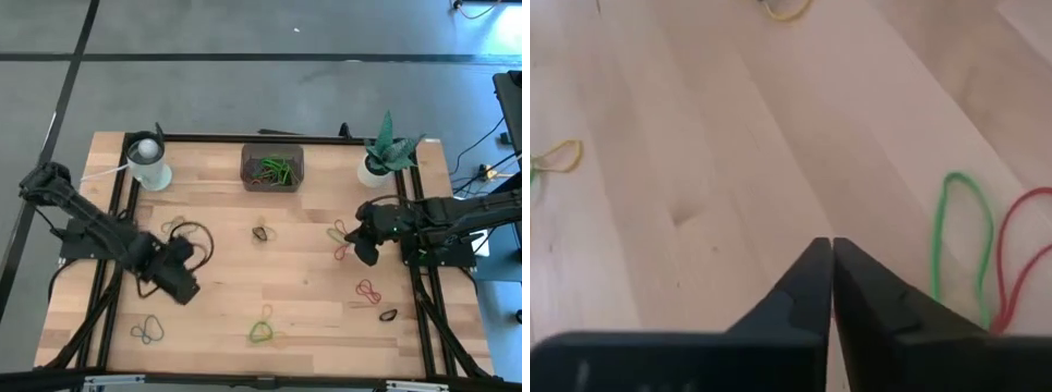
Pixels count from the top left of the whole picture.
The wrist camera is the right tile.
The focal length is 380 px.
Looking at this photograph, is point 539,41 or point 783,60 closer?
point 783,60

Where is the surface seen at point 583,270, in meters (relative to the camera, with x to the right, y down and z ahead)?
(-0.152, 0.054, 0.278)

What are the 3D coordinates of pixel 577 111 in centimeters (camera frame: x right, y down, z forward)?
(-18.7, -7.4, 33.3)

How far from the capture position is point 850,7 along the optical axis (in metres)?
0.253

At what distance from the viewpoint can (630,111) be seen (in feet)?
1.005

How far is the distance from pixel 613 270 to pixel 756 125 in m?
0.143

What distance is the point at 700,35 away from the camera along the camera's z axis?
11.80 inches

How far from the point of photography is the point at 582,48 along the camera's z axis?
356mm

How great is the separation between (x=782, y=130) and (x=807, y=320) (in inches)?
7.66

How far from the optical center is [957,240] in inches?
7.44

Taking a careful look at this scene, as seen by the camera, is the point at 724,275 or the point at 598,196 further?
the point at 598,196

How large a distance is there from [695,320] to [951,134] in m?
0.183

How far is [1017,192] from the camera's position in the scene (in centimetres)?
18.5

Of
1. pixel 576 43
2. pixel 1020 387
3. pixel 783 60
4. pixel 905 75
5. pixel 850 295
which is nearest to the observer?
pixel 1020 387

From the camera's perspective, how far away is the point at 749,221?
0.237 m

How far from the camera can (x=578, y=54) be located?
35.5 centimetres

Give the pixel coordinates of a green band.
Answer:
(961,243)

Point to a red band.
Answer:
(1030, 248)

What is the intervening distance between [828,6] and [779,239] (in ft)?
0.530
